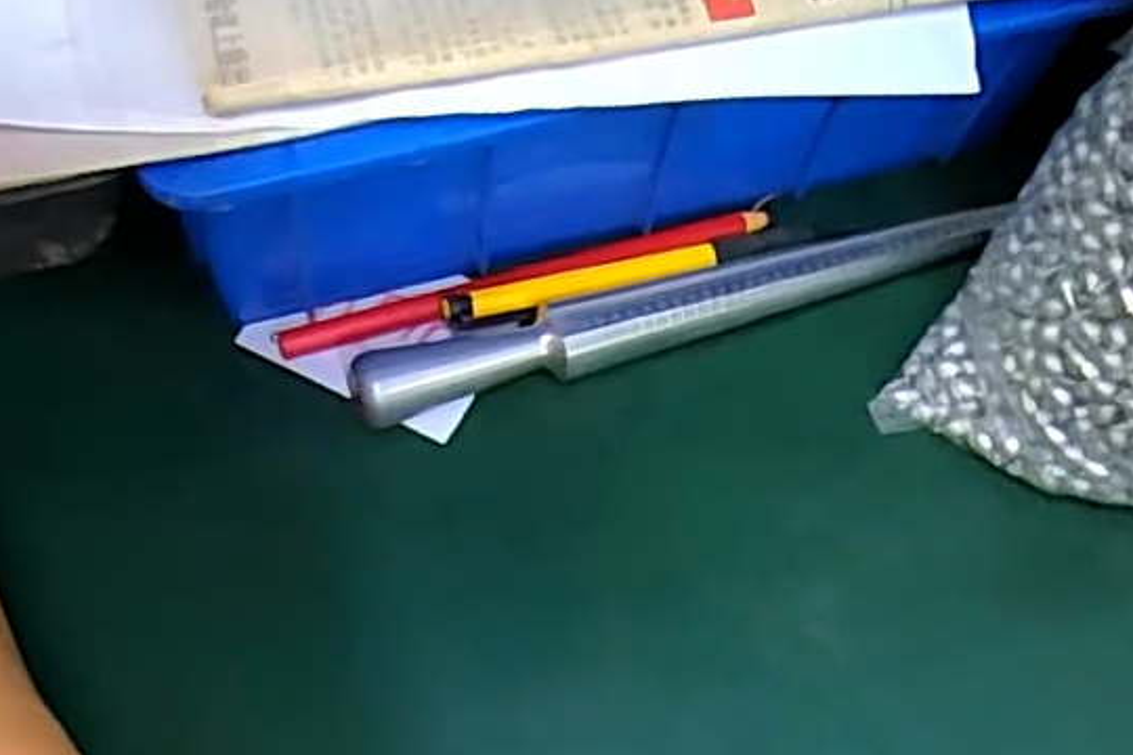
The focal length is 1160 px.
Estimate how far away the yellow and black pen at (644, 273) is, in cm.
36.3
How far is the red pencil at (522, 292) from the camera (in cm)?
36.3
